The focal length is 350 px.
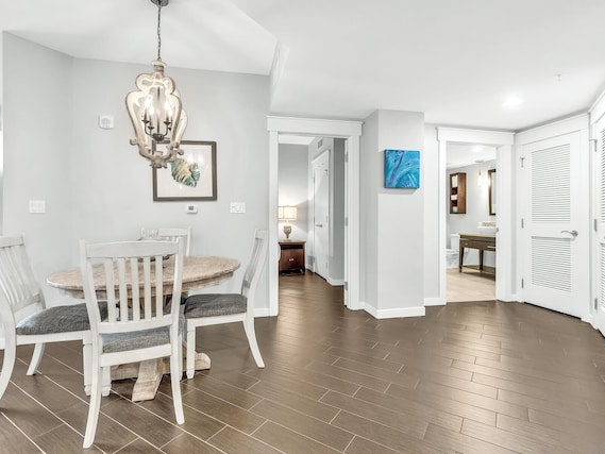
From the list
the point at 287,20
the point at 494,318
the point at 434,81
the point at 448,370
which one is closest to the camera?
the point at 287,20

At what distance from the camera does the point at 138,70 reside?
3360mm

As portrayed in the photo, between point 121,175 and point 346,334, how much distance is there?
2.58 m

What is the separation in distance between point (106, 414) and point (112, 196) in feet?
6.94

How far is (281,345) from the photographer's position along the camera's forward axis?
2.80 m

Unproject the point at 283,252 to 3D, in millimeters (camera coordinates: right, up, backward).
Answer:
(-336, -451, -6121)

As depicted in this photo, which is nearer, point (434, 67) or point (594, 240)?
point (434, 67)

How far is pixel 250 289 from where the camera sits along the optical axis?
2416 mm

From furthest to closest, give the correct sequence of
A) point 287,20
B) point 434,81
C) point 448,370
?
1. point 434,81
2. point 448,370
3. point 287,20

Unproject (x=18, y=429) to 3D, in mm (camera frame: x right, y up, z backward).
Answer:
(-1387, -988, -1706)

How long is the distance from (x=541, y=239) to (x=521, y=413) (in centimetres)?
278

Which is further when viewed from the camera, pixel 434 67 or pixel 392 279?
pixel 392 279

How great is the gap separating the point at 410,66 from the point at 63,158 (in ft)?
10.1

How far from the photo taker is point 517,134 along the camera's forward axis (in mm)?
4186

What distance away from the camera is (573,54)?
2300 mm

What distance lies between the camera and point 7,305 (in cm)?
182

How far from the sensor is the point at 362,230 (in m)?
3.89

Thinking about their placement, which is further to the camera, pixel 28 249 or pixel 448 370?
pixel 28 249

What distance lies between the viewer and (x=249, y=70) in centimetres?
351

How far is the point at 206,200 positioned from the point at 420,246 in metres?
2.27

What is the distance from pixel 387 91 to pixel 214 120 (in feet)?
5.63

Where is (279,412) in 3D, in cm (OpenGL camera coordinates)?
(-12, -98, -183)

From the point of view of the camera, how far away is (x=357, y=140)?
393 cm
